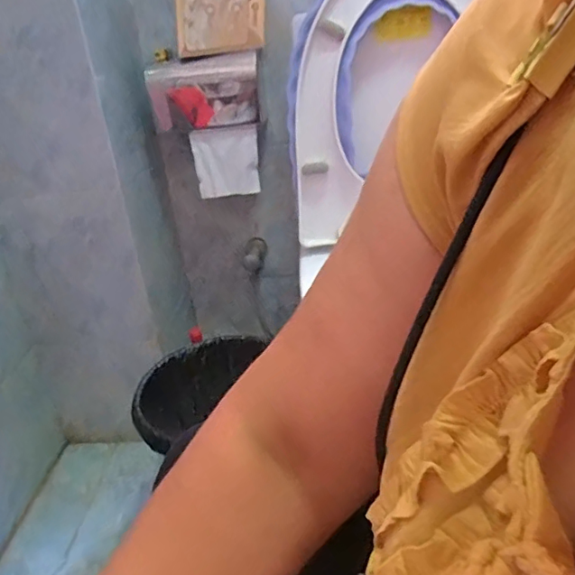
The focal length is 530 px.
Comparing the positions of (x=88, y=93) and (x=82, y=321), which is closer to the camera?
(x=88, y=93)

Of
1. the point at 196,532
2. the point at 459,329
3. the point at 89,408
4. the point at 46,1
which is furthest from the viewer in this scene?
the point at 89,408

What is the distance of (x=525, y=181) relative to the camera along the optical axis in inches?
7.39

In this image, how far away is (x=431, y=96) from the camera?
0.762ft

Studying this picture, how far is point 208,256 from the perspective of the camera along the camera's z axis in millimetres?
1193

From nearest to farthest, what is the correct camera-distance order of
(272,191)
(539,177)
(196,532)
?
(539,177)
(196,532)
(272,191)

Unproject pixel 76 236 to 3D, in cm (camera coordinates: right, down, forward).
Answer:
(-37.7, -9.2, 93.0)

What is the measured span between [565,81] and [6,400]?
1012 mm

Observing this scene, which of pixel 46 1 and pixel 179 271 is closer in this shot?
pixel 46 1

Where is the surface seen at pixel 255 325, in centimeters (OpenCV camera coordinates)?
(-7.8, 9.0, 126.0)

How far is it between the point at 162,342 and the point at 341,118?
59.9cm

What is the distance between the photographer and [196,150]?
38.95 inches

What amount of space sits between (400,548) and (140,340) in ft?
3.106

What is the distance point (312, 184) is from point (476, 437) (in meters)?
0.716

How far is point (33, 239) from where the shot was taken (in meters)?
0.942

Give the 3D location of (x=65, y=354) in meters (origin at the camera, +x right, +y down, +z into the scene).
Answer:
(-0.423, 0.127, 0.997)

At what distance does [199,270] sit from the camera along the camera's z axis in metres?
1.183

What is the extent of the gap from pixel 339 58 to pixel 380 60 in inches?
2.61

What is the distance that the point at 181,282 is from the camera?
1161 mm

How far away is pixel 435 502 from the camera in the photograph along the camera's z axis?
20.6 centimetres

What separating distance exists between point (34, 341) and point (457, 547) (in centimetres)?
91.3

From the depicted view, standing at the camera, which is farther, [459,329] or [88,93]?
[88,93]

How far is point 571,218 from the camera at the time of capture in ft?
0.564
